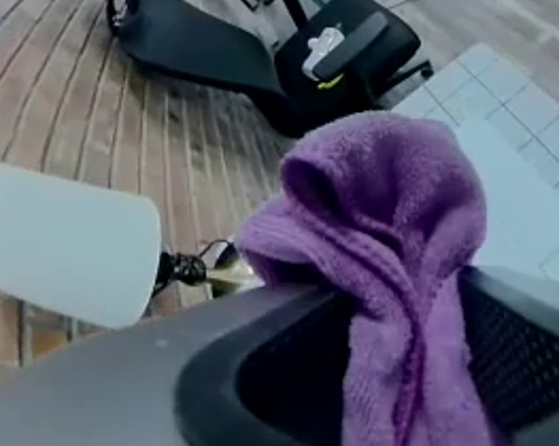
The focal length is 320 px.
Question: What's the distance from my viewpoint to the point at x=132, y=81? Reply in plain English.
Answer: Its depth is about 0.768 m.

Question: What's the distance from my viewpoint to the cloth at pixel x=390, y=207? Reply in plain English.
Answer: Somewhere near 0.100 m.

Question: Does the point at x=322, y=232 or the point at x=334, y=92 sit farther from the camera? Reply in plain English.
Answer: The more distant is the point at x=334, y=92.

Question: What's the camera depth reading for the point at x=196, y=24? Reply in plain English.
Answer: About 0.897 m from the camera.

